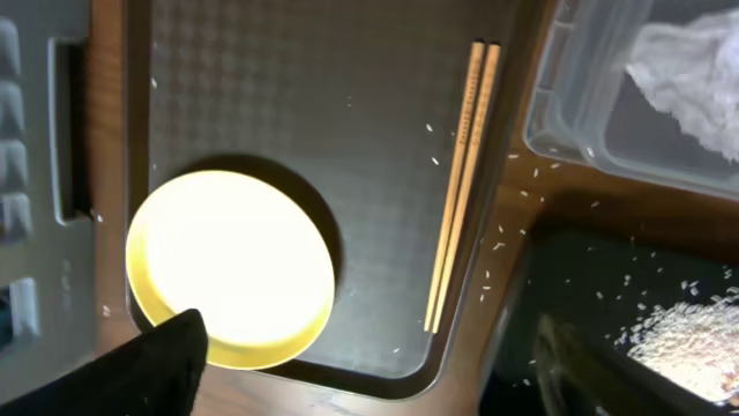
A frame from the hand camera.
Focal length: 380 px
How long would a straight line from the spot at column 639, row 306 to the spot at column 357, row 188 be?
1. 468 mm 2. 77 mm 3. 141 mm 4. 257 mm
4.
What is the depth value of the spot at column 636, row 111?
1. 139 mm 2. 513 mm 3. 267 mm 4. 988 mm
3.
What's the distance to the spot at column 375, row 178 from the camera position?
1. 91 mm 2. 167 mm 3. 306 mm
3.
